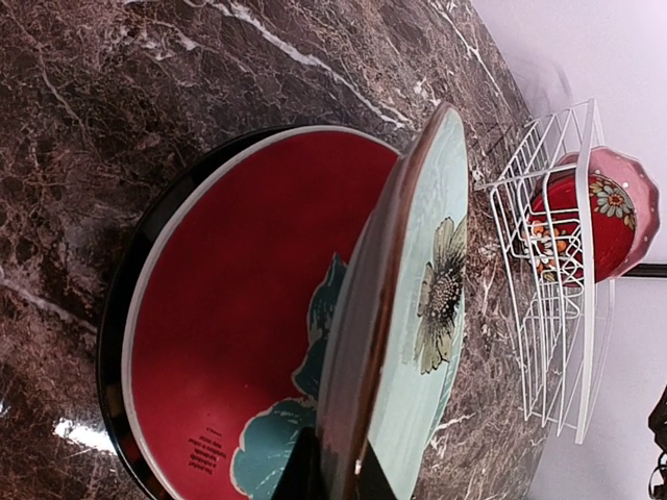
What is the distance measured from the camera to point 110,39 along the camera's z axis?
121 millimetres

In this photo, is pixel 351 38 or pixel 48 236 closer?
pixel 48 236

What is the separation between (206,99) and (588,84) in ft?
1.844

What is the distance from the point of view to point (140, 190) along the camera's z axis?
0.136m

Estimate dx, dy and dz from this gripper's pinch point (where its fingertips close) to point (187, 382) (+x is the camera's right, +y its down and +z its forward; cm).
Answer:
(-5.1, -0.7, 2.3)

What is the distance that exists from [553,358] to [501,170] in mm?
467

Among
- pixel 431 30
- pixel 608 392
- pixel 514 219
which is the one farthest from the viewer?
pixel 608 392

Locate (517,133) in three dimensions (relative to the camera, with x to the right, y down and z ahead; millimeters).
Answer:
(267, -163, 428)

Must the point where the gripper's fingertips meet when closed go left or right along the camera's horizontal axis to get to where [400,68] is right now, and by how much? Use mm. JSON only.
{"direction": "right", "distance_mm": 57}

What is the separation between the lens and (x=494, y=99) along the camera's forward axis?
1.239ft

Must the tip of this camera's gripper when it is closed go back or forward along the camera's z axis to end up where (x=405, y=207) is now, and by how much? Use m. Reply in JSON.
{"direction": "back", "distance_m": 0.017}

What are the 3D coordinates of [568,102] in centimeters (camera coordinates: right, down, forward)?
(40.0, -24.4, 45.7)

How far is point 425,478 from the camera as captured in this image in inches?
11.38

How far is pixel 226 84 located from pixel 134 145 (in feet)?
0.185

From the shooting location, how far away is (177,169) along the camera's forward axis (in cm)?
14.7

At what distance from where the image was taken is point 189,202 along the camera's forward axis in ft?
0.357

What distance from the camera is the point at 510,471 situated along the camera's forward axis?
19.07 inches

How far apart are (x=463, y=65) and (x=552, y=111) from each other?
293 millimetres

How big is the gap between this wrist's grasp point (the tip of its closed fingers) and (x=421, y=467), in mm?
256

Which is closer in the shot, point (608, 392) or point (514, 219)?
point (514, 219)

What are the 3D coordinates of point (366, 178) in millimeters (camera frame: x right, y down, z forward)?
(20, -34, 163)

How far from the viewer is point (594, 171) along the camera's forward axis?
0.347 m

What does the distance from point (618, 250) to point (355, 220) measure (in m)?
0.408

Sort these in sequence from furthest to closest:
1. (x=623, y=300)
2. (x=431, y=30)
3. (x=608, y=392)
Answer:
(x=623, y=300)
(x=608, y=392)
(x=431, y=30)

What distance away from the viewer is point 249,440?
0.442 feet

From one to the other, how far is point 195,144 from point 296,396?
0.122 m
